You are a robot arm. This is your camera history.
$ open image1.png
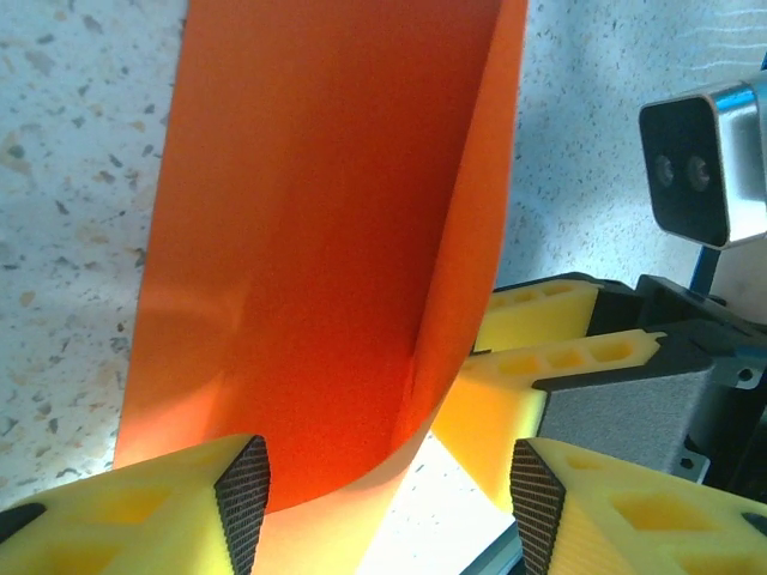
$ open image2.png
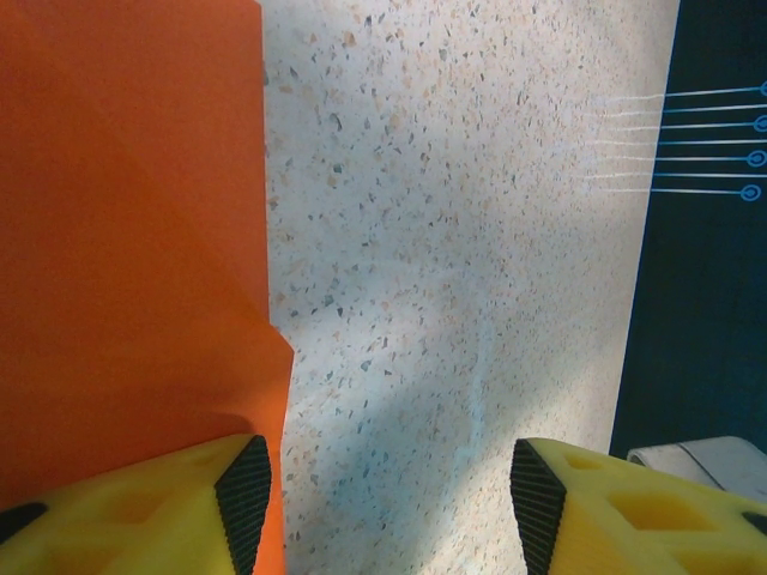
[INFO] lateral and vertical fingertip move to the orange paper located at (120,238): 1.6 inches to the left, then 1.9 inches up
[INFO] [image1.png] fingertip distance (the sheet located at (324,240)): 2.2 inches
